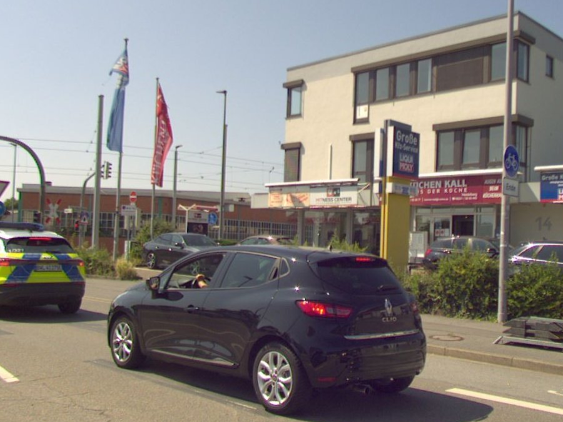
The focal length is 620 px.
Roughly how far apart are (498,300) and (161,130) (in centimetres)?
1890

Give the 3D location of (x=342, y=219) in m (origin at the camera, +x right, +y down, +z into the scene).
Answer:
(3.67, 0.50, 37.29)

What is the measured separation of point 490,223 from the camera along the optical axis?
81.9ft

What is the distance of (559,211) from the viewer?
79.7 ft

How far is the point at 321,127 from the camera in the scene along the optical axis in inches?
1330

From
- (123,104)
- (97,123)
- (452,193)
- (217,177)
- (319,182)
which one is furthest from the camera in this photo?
(217,177)

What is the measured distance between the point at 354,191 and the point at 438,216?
4040 millimetres

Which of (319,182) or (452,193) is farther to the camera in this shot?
(319,182)

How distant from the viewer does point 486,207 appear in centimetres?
2519

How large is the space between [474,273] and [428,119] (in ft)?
59.4

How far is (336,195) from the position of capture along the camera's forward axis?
29406 mm

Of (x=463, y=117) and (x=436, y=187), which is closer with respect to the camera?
(x=436, y=187)

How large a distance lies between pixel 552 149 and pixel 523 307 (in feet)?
63.5

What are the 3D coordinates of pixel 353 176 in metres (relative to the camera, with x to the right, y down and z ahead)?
(3.68, -1.72, 31.88)

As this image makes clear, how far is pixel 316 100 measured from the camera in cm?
3415

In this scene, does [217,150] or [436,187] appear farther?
[217,150]

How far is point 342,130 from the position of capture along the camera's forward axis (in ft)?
107

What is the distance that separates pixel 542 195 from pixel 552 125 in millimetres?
7450

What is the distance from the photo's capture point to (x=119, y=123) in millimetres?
21272

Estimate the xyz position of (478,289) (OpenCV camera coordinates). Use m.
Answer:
(3.76, 1.45, 11.79)

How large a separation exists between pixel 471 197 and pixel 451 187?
986mm

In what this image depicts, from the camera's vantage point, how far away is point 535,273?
439 inches

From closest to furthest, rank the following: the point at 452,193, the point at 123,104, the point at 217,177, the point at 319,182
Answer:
the point at 123,104, the point at 452,193, the point at 319,182, the point at 217,177
